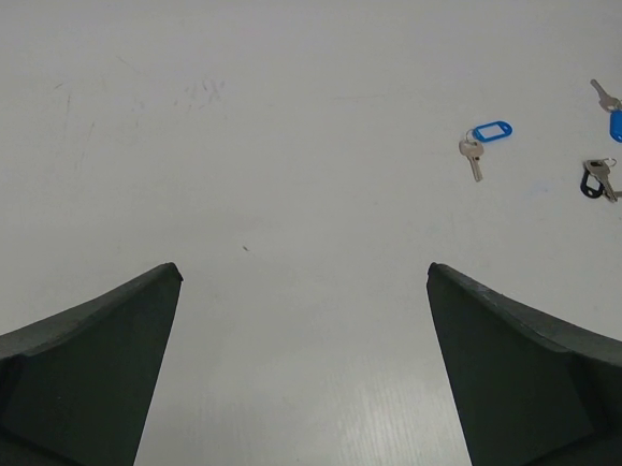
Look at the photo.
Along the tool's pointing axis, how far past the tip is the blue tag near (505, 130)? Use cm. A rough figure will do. 30 centimetres
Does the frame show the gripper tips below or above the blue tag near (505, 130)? below
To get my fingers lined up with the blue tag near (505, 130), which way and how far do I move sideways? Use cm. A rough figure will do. right: 22 centimetres
